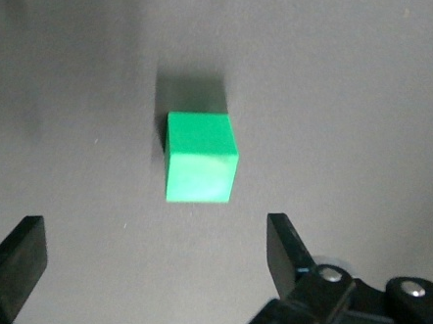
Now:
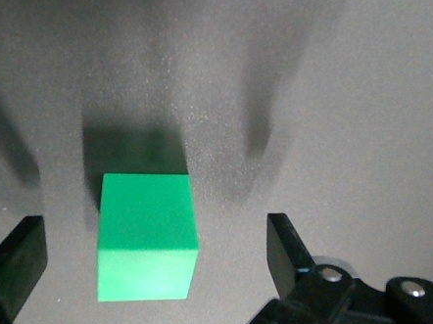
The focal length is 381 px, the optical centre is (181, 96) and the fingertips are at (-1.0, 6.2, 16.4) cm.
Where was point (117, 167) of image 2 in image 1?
[178, 107]
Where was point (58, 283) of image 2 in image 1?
[126, 209]
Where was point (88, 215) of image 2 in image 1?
[154, 149]
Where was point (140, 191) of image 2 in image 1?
[195, 123]
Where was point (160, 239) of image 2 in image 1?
[211, 149]
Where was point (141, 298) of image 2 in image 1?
[197, 199]
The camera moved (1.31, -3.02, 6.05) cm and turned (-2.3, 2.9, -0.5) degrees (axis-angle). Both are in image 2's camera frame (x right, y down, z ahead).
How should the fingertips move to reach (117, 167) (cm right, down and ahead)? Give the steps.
Same point in image 1: (178, 107)
Lens distortion: small
Without the rotation = (178, 107) rotated by (2.3, -2.9, 0.5) degrees = (159, 92)
Disparity in y = 92 − 167 = -75 px
Pixels from centre = 92 − 96 = -4 px
Depth = (focal length × move down − pixels from centre × move ahead) ÷ disparity = (381 × (-3.02) − (-4) × 6.05) ÷ (-75) = (-1150.62 − (-24.2)) ÷ (-75) = -1126.42 ÷ (-75) = 15.0 cm
Right of the camera = (x − centre x) × depth ÷ focal length = (117 − 181) × 15.0 ÷ 381 = -2.5 cm
Down from the camera = (y − centre y) × depth ÷ focal length = (167 − 96) × 15.0 ÷ 381 = 2.8 cm
From the fingertips = (right, down, depth) − fingertips = (-2.5, 2.8, 15.0) − (-1.0, 6.2, 16.4) = (-1.5, -3.4, -1.4) cm
Between the fingers? no
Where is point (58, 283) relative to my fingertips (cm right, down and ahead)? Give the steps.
Same point in image 1: (126, 209)
Lens distortion: small
Without the rotation = (126, 209) rotated by (2.3, -2.9, 0.5) degrees = (106, 193)
Disparity in y = 193 − 283 = -90 px
Pixels from centre = 193 − 96 = 97 px
Depth = (focal length × move down − pixels from centre × move ahead) ÷ disparity = (381 × (-3.02) − 97 × 6.05) ÷ (-90) = (-1150.62 − 586.85) ÷ (-90) = -1737.47 ÷ (-90) = 19.3 cm
Right of the camera = (x − centre x) × depth ÷ focal length = (58 − 181) × 19.3 ÷ 381 = -6.2 cm
Down from the camera = (y − centre y) × depth ÷ focal length = (283 − 96) × 19.3 ÷ 381 = 9.5 cm
From the fingertips = (right, down, depth) − fingertips = (-6.2, 9.5, 19.3) − (-1.0, 6.2, 16.4) = (-5.2, 3.3, 2.9) cm
Between the fingers? no
